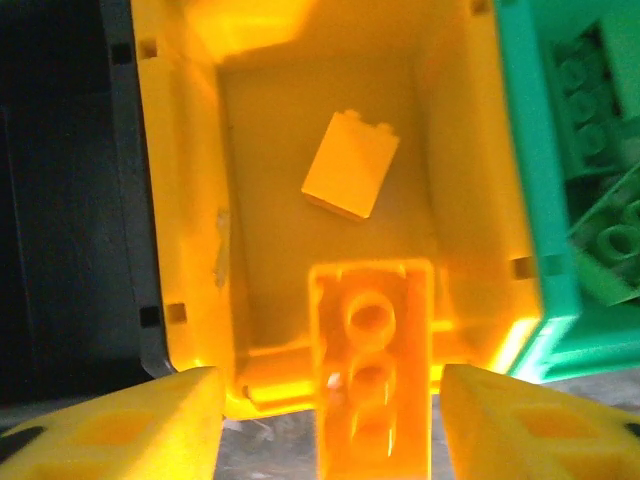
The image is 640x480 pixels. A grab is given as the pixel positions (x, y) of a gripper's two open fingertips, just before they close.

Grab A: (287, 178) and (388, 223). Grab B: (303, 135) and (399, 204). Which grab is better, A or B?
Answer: A

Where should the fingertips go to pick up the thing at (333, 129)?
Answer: [[354, 99], [357, 242]]

